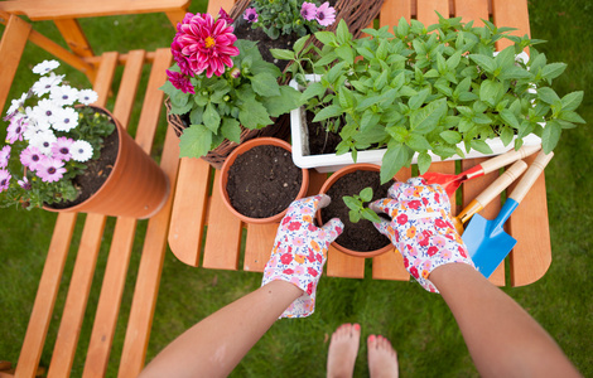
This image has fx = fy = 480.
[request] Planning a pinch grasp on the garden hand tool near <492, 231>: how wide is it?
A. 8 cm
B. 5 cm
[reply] A.
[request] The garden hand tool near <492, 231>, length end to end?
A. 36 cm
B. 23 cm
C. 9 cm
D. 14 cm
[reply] B.
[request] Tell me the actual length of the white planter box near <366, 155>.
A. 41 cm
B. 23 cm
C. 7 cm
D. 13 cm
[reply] A.
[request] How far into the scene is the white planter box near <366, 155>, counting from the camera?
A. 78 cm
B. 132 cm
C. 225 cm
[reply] A.
